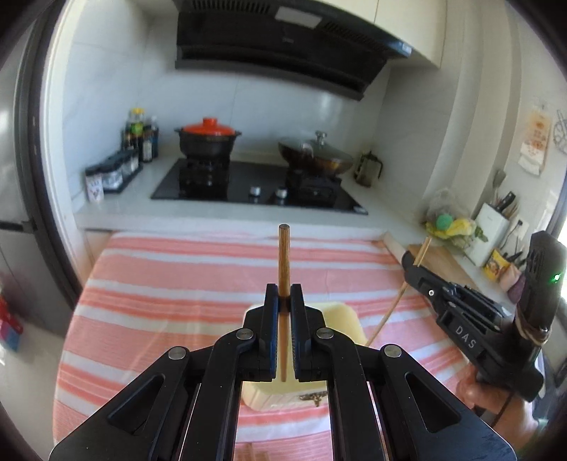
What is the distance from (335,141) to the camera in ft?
3.520

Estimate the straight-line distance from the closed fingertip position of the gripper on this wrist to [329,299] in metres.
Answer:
0.376

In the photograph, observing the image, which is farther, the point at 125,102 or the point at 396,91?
the point at 396,91

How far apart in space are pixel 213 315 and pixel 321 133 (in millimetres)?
739

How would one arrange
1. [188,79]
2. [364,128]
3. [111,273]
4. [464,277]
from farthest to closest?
1. [364,128]
2. [188,79]
3. [464,277]
4. [111,273]

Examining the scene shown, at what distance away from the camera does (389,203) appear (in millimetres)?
974

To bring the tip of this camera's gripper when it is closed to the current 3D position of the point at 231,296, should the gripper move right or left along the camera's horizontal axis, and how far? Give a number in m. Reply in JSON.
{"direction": "left", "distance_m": 0.101}

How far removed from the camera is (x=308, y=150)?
2.279 ft

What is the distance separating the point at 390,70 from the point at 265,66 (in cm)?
71.7

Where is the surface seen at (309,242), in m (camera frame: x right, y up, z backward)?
(0.082, -0.022, -0.645)

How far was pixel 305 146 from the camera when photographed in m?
0.712

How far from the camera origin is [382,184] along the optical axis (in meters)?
1.027

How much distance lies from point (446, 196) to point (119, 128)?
4.622 ft

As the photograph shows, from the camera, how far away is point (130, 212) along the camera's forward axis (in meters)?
0.494

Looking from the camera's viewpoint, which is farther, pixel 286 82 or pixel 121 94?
pixel 286 82

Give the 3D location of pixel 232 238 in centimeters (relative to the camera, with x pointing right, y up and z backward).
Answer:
(-13.2, -1.1, -58.2)

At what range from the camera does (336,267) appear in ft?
1.877

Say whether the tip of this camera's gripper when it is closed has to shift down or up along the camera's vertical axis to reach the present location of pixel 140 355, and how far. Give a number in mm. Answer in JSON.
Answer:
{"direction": "down", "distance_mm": 166}

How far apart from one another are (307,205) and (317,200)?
0.066 m

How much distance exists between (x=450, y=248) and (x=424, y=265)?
33.6 cm

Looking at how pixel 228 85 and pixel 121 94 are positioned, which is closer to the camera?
pixel 121 94

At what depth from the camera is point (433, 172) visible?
0.719 m

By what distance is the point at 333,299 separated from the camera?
476 mm

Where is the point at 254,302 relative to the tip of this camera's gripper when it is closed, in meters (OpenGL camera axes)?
(-0.055, -0.102, -0.298)

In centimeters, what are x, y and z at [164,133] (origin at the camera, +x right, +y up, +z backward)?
(-55.8, 48.3, -85.2)

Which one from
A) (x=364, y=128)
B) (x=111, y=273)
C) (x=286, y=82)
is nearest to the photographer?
(x=111, y=273)

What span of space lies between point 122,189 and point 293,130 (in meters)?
0.814
